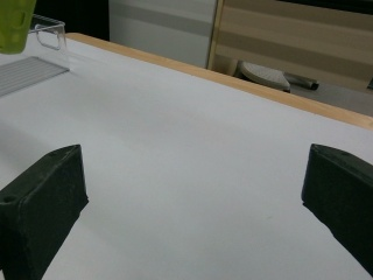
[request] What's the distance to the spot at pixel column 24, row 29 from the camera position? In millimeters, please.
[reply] 161
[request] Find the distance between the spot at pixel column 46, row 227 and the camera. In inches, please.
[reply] 2.7
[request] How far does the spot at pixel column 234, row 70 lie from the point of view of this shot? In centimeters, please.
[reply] 203.7
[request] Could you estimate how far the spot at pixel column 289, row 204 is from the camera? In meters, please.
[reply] 0.232
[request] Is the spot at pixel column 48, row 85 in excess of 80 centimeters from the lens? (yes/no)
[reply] No
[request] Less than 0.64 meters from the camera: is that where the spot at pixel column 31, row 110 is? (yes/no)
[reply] Yes
